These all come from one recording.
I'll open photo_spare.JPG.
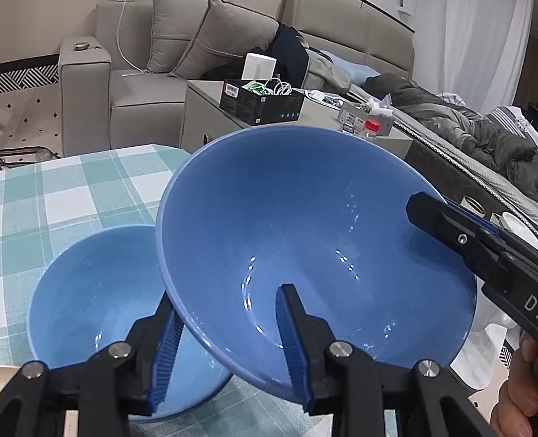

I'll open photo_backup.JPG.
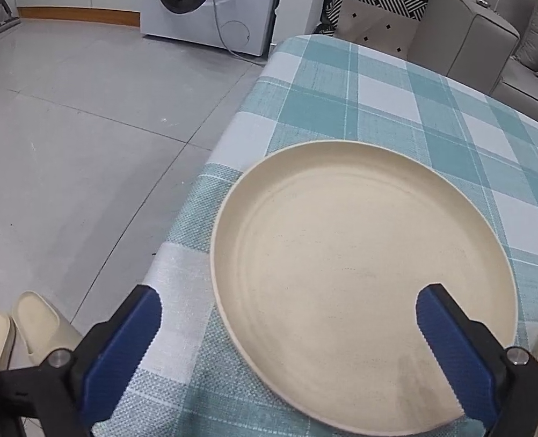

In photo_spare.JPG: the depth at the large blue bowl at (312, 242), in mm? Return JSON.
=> {"value_mm": 210}
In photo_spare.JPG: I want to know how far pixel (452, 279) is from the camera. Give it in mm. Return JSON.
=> {"value_mm": 147}
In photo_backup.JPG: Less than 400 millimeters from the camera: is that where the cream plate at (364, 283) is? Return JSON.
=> {"value": true}
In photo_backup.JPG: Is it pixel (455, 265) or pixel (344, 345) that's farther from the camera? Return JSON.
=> {"value": "pixel (455, 265)"}
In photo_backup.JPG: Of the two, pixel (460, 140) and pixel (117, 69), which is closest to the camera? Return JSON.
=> {"value": "pixel (460, 140)"}
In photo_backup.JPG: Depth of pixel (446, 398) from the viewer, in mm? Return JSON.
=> {"value_mm": 145}
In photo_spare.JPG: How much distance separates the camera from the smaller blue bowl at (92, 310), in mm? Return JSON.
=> {"value_mm": 231}
